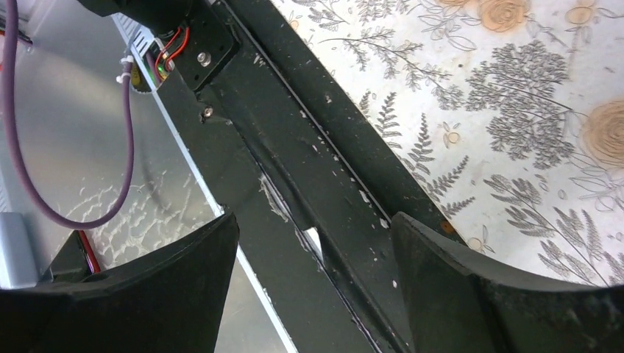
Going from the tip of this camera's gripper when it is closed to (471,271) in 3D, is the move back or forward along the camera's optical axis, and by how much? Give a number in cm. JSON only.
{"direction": "back", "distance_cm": 7.2}

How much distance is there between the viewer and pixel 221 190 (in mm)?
302

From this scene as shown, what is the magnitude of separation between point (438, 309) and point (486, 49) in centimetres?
19.6

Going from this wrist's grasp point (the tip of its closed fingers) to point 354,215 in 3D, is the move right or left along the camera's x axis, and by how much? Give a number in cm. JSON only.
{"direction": "right", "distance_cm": 3.1}

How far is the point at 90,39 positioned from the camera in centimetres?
43.8

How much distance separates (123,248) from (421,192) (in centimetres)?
32.8

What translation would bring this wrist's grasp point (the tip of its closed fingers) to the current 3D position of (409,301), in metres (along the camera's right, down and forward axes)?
(0.037, 0.028, -0.029)

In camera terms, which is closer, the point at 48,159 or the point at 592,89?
the point at 592,89

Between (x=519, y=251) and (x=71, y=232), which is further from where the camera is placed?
(x=71, y=232)

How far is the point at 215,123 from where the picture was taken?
31.4 cm

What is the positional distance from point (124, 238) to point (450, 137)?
1.161ft

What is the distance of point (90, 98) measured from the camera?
422mm

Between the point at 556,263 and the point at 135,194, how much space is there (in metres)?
0.389

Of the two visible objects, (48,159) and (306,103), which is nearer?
(306,103)

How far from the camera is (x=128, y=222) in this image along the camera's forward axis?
360 millimetres

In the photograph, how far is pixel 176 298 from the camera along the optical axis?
3.36 inches

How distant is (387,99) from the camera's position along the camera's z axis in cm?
24.3

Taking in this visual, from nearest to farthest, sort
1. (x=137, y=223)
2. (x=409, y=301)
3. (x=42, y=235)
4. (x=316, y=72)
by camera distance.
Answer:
(x=409, y=301)
(x=316, y=72)
(x=137, y=223)
(x=42, y=235)

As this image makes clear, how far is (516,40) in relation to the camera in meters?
0.208

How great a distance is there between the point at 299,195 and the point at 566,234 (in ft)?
0.600

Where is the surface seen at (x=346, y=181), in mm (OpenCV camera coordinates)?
(25, 1, 251)

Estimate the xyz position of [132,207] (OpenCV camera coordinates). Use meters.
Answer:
(-0.207, 0.031, 0.359)

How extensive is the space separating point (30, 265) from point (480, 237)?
1.846 feet

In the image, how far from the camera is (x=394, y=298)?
226 millimetres

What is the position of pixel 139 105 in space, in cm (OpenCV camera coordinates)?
(-20.8, -8.9, 37.5)

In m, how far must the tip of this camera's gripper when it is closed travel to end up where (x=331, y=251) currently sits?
0.108

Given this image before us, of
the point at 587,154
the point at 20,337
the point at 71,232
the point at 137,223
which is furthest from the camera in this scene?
the point at 71,232
